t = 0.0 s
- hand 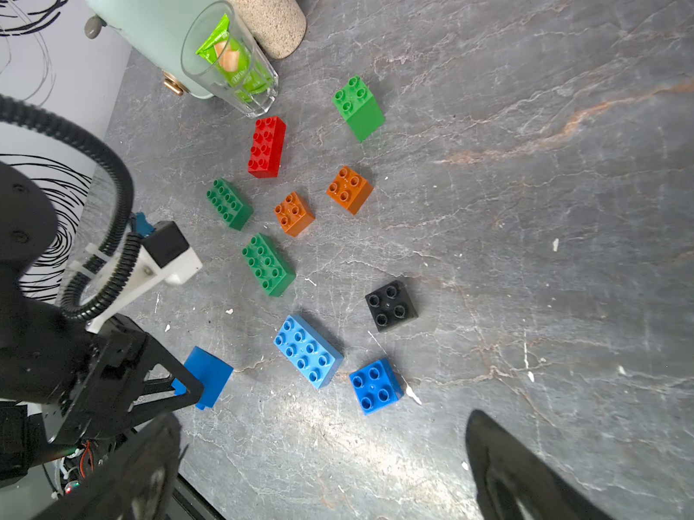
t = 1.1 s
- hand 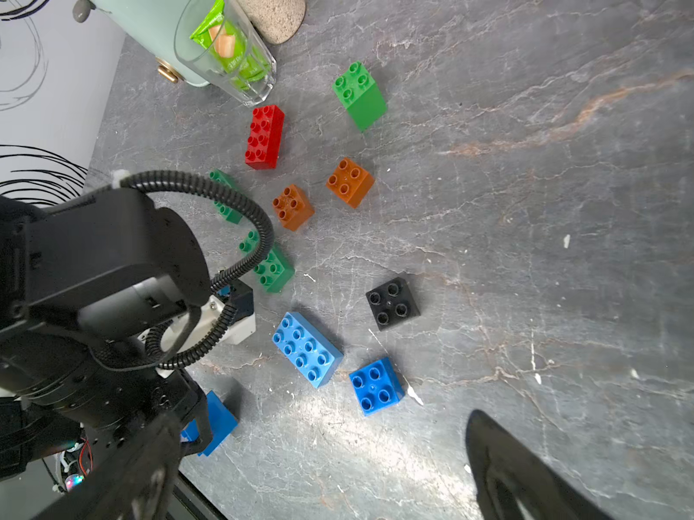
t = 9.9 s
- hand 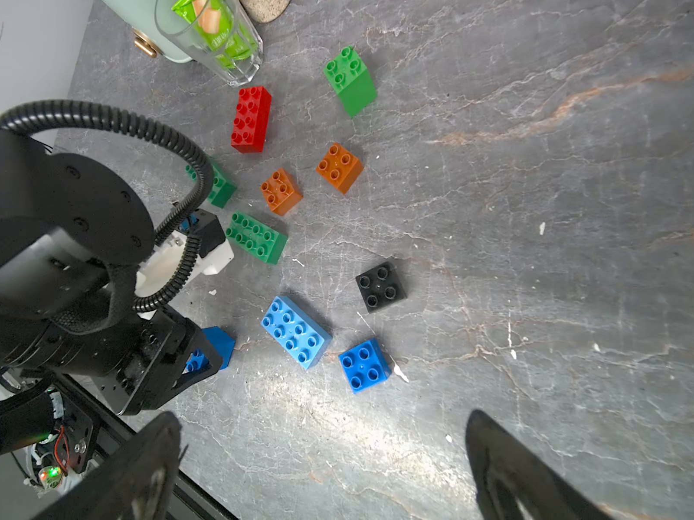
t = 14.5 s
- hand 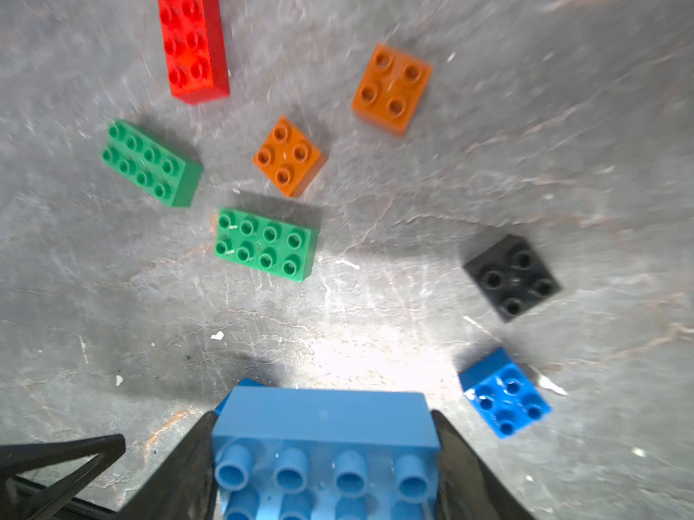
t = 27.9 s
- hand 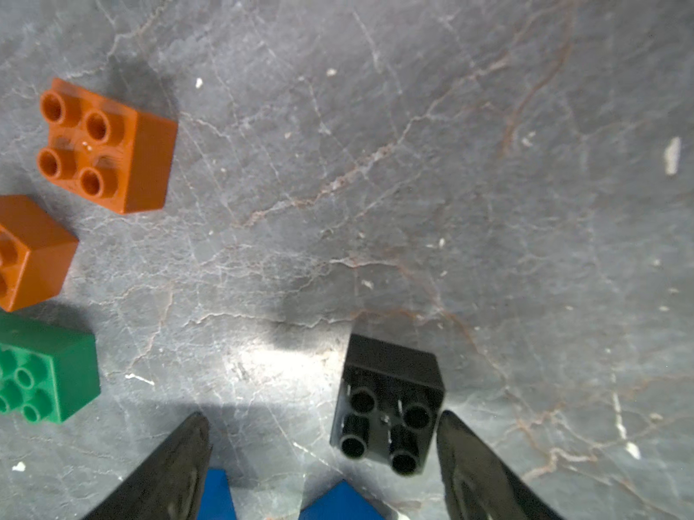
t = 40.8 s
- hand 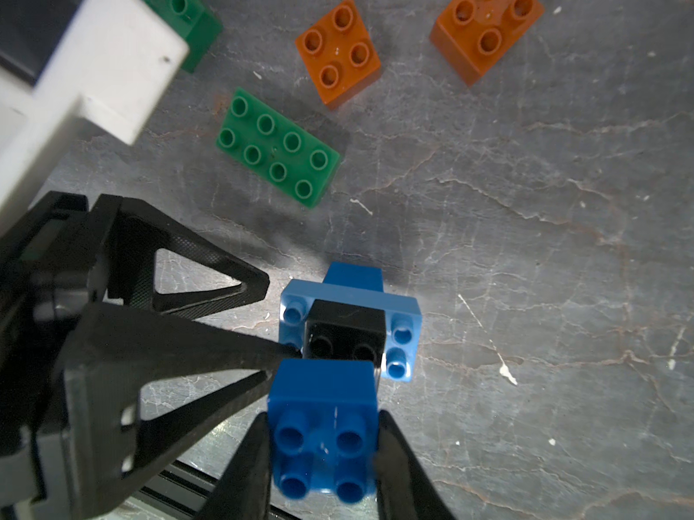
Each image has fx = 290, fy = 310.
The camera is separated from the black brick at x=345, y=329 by 11.4 cm.
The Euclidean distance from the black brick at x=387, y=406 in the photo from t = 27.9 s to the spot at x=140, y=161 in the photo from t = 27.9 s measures 10.9 cm.
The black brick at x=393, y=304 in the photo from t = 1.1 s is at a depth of 23.6 cm.
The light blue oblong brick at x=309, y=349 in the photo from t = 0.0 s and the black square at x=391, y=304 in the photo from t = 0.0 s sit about 8.7 cm from each other.
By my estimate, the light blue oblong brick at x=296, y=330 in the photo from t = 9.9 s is 26.3 cm from the camera.
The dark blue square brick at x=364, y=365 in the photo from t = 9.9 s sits 24.2 cm from the camera.
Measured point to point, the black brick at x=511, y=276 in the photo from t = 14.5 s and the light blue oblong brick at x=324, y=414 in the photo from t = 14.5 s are 12.1 cm apart.
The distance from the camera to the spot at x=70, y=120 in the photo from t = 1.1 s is 54.4 cm.
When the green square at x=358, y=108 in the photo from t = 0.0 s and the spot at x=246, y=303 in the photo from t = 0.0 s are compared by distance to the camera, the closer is the green square at x=358, y=108 in the photo from t = 0.0 s.
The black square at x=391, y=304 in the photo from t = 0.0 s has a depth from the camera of 24.6 cm.
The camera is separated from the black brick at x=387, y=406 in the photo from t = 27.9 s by 9.3 cm.
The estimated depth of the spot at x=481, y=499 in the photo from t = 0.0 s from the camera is 9.1 cm.
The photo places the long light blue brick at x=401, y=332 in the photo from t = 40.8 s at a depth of 13.1 cm.
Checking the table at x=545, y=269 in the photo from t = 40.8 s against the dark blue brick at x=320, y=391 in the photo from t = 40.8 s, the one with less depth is the dark blue brick.
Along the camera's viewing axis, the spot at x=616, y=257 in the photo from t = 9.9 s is 21.5 cm out.
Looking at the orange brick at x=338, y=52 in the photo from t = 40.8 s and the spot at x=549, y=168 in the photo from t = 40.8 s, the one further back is the spot at x=549, y=168 in the photo from t = 40.8 s.
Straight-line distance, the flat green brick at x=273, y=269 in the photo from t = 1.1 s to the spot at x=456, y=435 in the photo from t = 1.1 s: 20.3 cm.
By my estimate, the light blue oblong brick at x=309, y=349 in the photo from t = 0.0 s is 26.8 cm from the camera.
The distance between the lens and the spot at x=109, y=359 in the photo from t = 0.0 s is 17.3 cm.
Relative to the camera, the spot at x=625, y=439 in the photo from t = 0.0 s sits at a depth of 19.4 cm.
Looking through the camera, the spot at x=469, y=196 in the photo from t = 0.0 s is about 25.5 cm away.
